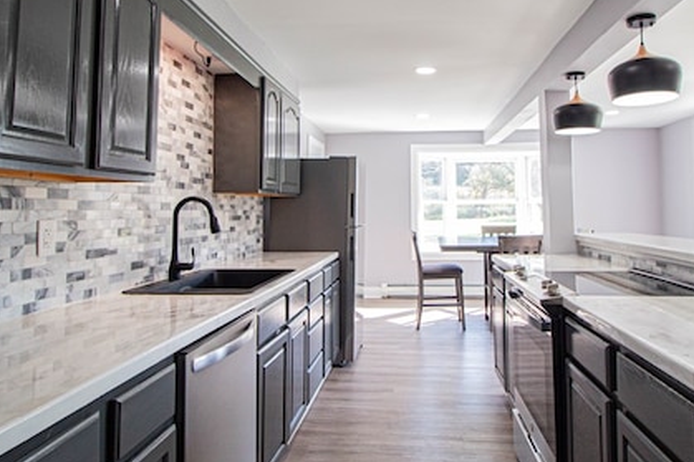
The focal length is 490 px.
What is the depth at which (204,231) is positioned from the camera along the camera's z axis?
2991 millimetres

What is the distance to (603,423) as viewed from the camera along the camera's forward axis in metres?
1.37

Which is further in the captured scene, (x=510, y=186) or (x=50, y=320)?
(x=510, y=186)

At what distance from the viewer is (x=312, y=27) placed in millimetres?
3047

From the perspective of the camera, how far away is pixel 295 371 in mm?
2666

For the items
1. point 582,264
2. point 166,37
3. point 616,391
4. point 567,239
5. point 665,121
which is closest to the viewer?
point 616,391

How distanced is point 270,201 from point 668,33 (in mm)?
3205

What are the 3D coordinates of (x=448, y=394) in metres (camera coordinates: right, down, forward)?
(0.70, 1.10, 3.35)

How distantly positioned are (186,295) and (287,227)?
6.91 ft

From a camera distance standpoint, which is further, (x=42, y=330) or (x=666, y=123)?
(x=666, y=123)

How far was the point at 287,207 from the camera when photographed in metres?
4.05

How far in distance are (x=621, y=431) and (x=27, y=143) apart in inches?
66.3

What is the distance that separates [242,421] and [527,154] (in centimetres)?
605

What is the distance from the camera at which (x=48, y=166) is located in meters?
1.36

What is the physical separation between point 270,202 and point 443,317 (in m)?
2.67

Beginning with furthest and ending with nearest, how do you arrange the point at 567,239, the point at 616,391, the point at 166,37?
the point at 567,239
the point at 166,37
the point at 616,391

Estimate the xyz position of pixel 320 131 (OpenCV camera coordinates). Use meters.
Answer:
(-0.36, -1.45, 6.94)

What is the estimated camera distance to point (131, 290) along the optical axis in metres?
2.12

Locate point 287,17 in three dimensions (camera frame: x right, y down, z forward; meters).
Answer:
(-0.36, -1.31, 2.89)

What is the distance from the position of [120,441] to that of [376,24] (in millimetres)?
2616

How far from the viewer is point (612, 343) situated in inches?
52.4

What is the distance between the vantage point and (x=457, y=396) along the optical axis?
3319mm

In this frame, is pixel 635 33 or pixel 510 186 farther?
pixel 510 186
